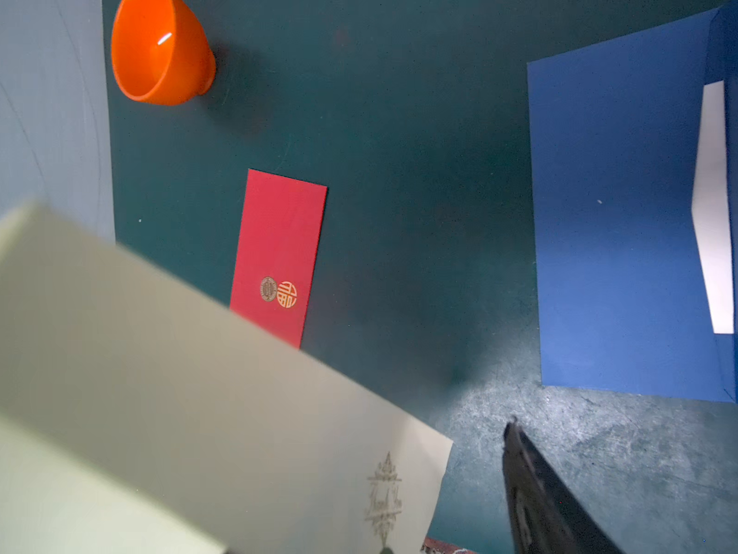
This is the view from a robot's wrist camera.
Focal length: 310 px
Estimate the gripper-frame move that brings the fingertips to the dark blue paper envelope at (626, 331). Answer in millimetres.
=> Right by 138 millimeters, then down by 36 millimeters, then forward by 105 millimeters.
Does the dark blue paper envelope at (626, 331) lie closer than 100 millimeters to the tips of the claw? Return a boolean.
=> false
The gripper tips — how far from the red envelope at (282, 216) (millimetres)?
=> Roughly 287 millimeters.
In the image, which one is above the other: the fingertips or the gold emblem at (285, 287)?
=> The gold emblem at (285, 287).
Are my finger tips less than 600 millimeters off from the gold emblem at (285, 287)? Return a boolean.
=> true
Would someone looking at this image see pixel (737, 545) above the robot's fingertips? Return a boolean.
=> False.
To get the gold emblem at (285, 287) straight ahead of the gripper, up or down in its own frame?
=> Down.
